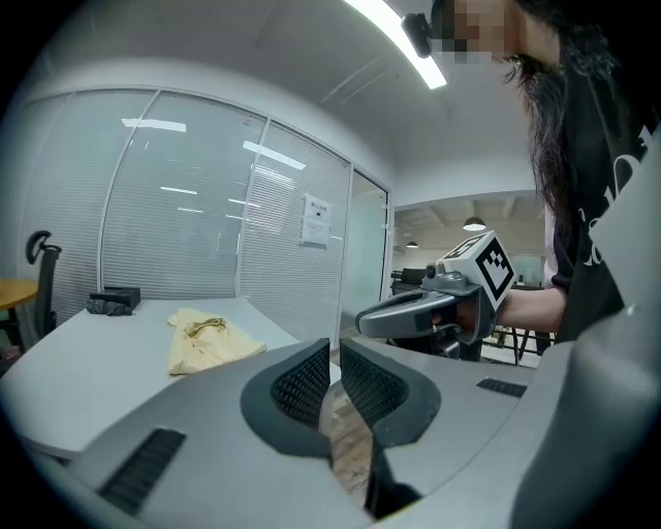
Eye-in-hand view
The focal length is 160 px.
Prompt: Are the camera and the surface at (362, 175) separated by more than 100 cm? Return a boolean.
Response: true

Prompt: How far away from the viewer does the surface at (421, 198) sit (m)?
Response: 2.093 m

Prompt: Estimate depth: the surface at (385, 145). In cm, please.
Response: 225.3 cm

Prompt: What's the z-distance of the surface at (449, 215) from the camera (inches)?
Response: 129.1 in

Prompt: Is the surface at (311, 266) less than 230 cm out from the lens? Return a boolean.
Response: true

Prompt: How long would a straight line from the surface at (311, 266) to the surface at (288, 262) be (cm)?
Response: 24.2 cm

